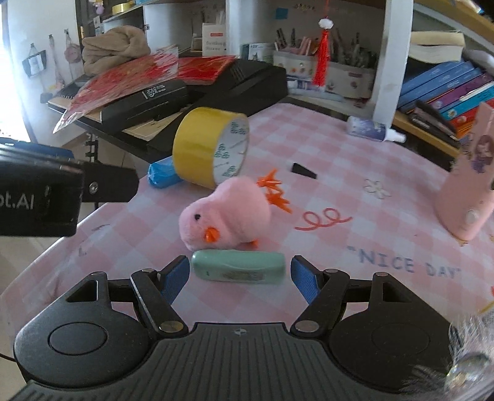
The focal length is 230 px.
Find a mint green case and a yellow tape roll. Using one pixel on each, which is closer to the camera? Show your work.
Mint green case: pixel (237, 270), depth ≈ 16.0 cm
Yellow tape roll: pixel (209, 148), depth ≈ 19.2 cm
Compare the depths: 16.0 < 19.2
Answer: mint green case
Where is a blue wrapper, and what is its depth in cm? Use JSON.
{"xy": [162, 174], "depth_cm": 23.1}
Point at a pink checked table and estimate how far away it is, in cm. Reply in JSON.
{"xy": [354, 173], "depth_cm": 27.6}
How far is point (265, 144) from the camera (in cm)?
32.1
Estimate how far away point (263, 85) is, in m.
0.40
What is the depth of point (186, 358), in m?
0.04
